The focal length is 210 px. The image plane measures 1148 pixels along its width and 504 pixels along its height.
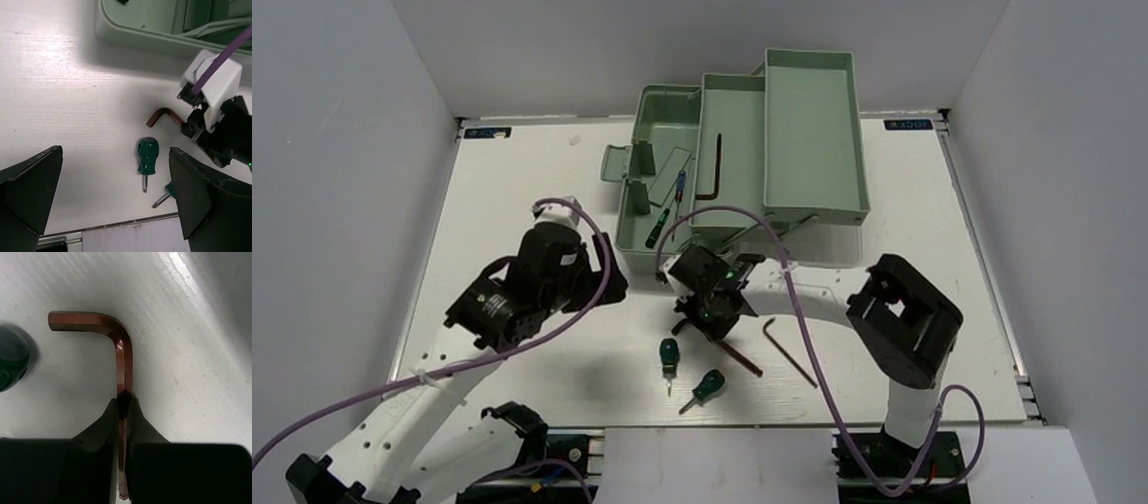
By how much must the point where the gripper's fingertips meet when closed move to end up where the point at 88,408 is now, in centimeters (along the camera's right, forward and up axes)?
(-2.8, 0.4, -0.4)

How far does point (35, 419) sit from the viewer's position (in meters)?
0.161

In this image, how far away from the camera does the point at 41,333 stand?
126 mm

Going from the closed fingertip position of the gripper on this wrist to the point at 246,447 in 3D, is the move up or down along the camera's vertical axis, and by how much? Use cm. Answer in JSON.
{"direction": "down", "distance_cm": 3.9}

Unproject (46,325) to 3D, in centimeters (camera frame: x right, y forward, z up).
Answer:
(-4.7, 12.3, 3.1)

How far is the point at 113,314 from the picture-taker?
4.64 inches

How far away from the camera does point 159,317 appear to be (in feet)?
0.384

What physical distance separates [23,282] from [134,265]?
0.060 metres

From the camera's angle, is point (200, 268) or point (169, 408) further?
point (169, 408)

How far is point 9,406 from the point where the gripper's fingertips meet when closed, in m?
0.087

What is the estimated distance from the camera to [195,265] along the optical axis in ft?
0.338

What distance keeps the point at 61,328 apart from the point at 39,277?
27 millimetres

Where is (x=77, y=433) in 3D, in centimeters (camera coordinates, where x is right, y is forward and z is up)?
(-3.9, 16.7, -4.5)

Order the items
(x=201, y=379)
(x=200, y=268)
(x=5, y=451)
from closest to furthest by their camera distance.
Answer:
(x=5, y=451) < (x=200, y=268) < (x=201, y=379)

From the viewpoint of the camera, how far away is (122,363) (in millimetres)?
129

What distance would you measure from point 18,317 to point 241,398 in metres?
0.154

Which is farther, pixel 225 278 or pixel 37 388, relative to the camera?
pixel 37 388

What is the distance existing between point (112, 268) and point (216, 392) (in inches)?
4.03

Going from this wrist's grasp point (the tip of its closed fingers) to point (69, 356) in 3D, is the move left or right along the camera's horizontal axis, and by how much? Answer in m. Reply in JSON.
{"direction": "left", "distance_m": 0.036}

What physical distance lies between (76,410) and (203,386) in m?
0.093

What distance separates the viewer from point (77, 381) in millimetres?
142

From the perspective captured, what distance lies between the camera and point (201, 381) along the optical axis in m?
0.137

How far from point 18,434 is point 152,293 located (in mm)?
149

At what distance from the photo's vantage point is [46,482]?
0.030 metres

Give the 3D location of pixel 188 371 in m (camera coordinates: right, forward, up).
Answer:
(0.041, 0.133, 0.005)

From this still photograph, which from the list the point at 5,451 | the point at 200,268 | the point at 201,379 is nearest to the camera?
the point at 5,451

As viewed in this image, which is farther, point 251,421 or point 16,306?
point 251,421
